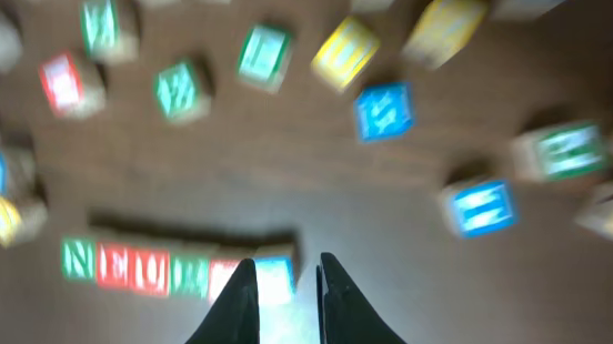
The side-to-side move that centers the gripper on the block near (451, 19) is 11.2 cm to the right.
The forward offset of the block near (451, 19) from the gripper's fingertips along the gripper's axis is 17.9 cm.
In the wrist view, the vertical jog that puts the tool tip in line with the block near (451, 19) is 5.5 cm up.
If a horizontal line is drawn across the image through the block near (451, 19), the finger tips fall below it.
